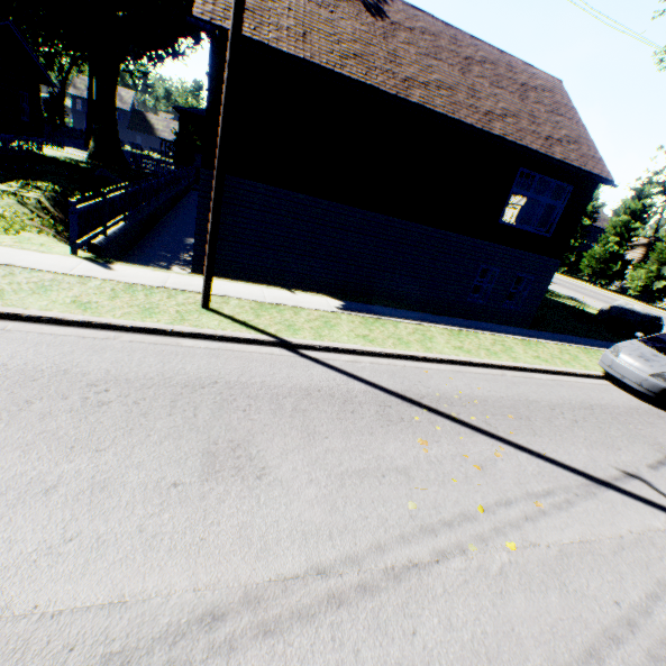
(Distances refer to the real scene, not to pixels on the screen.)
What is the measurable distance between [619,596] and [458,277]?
42.0 ft

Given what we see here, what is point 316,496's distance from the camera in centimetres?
374

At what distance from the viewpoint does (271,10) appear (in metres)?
10.9

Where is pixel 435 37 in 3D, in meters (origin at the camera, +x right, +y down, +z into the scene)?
(4.06, -11.67, 14.46)

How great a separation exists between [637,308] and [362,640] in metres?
23.9

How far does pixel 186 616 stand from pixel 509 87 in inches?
763

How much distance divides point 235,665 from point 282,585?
1.96 ft

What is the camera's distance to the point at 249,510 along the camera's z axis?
11.2ft

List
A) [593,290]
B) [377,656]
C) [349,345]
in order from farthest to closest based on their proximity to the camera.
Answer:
[593,290], [349,345], [377,656]

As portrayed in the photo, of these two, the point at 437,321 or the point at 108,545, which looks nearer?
the point at 108,545

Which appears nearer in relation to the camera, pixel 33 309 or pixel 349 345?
pixel 33 309

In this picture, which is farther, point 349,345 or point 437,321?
point 437,321

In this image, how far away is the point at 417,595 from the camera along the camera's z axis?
9.87ft

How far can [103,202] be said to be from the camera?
33.8ft

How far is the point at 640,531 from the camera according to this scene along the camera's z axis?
441 centimetres

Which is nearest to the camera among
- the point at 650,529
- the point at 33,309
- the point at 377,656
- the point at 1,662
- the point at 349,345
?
the point at 1,662

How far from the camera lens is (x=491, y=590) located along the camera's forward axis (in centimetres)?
321

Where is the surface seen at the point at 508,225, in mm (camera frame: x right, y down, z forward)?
(7125, -4351, 14583)

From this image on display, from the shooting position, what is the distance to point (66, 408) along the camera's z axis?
4089mm

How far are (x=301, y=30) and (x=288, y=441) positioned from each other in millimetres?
12253

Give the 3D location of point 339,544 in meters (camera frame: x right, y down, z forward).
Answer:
(0.06, 1.97, 3.29)

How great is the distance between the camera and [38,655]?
7.05 ft

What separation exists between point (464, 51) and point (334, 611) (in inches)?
754
